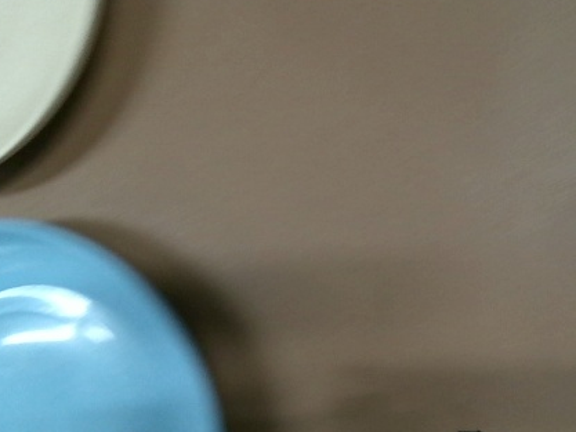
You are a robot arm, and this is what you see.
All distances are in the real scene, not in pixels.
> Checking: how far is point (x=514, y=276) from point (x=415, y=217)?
0.045 m
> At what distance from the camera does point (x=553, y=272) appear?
0.197 m
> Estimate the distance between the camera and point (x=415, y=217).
0.213 m
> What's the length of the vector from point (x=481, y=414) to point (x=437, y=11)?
0.162 m
